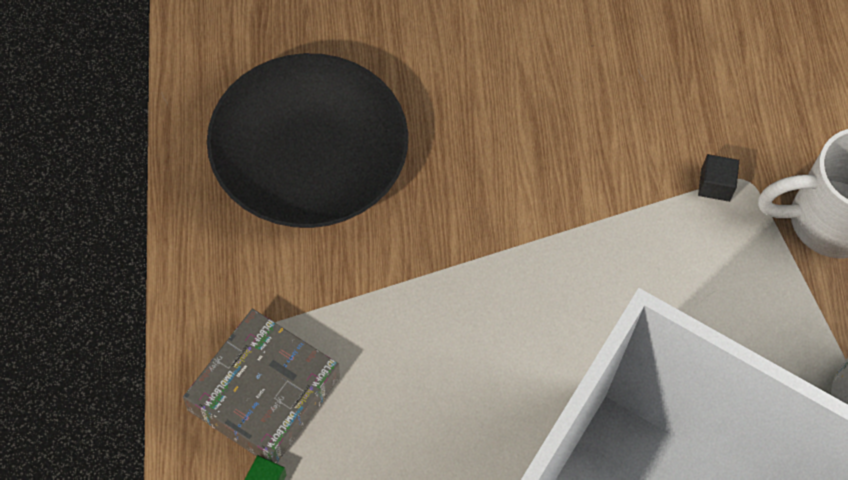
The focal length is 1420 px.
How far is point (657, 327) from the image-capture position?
89.7 centimetres

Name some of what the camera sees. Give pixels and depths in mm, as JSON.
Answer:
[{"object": "cube", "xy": [718, 177], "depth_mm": 1089}, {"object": "bowl", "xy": [307, 140], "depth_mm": 1118}]

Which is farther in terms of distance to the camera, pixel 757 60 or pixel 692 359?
pixel 757 60

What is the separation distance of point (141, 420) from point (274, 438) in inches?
38.19

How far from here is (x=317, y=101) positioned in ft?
3.71

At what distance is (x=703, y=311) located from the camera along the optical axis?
1.07 m

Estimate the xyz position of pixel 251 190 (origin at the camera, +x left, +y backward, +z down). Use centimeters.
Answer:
(13.2, -108.8, -3.8)

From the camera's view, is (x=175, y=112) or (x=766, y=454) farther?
(x=175, y=112)

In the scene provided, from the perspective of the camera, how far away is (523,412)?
1028mm

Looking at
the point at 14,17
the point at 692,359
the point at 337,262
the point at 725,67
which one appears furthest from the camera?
the point at 14,17

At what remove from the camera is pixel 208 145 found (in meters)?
1.08

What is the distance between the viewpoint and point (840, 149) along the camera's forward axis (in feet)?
3.50

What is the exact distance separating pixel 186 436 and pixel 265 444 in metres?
0.07

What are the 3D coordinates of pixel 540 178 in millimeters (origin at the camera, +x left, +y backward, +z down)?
(-91, -1114, -48)

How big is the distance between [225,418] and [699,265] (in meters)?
0.38

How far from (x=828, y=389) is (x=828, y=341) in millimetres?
38

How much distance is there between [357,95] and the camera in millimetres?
1122

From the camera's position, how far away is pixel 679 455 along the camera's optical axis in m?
1.01
